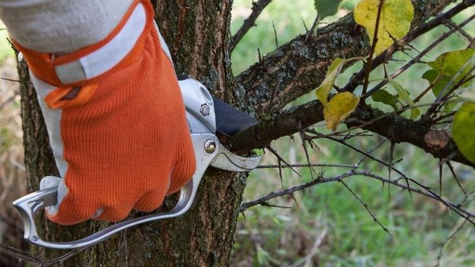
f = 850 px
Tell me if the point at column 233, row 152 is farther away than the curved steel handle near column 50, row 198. Yes
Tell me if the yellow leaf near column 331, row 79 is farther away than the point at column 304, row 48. No
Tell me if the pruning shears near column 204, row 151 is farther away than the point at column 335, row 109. Yes
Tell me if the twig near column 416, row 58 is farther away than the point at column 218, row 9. No
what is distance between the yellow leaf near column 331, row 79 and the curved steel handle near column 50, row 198 24.0 cm
